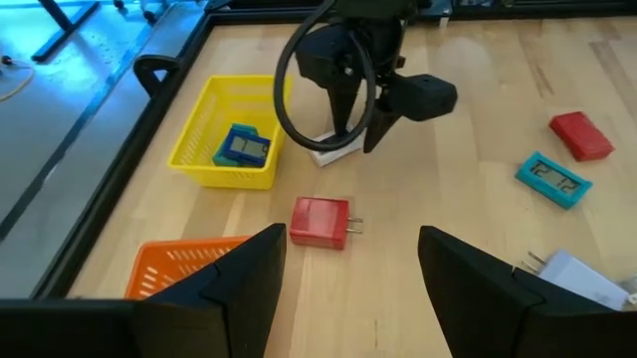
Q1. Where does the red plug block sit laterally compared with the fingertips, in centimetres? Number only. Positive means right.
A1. -1.1

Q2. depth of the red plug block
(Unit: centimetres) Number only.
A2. 32.2

